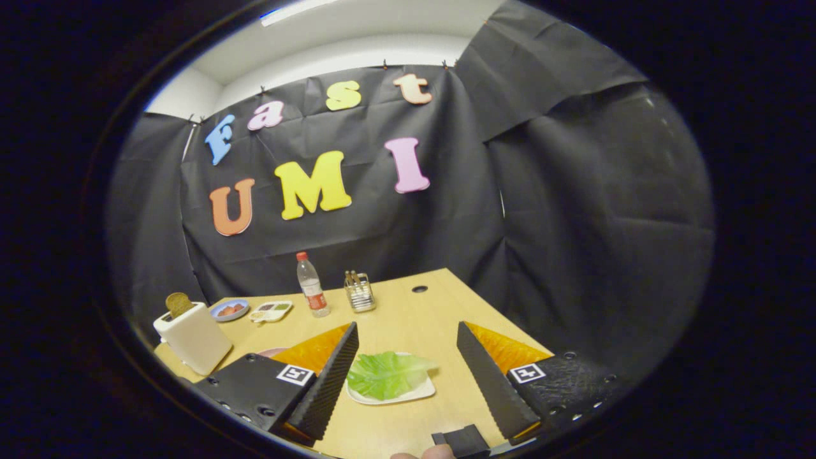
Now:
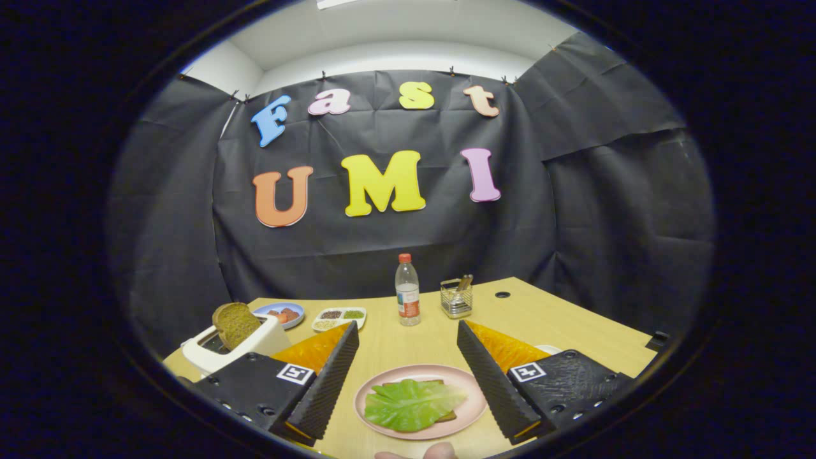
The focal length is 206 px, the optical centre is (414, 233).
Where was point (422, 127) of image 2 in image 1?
[347, 126]
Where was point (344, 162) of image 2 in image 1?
[277, 170]
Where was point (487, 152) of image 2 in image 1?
[413, 140]
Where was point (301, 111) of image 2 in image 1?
[243, 127]
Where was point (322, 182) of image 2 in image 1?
[262, 191]
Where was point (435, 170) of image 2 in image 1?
[360, 166]
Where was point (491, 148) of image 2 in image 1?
[420, 136]
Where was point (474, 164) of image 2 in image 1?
[399, 155]
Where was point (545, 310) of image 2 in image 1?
[452, 310]
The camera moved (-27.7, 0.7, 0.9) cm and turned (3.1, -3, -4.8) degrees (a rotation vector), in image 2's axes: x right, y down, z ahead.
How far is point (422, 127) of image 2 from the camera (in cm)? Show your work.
In image 1: (347, 126)
Lens distortion: too large to triangulate
Estimated depth ≈ 88.4 cm
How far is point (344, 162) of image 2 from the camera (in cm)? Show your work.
In image 1: (277, 170)
Lens distortion: too large to triangulate
Estimated depth ≈ 84.2 cm
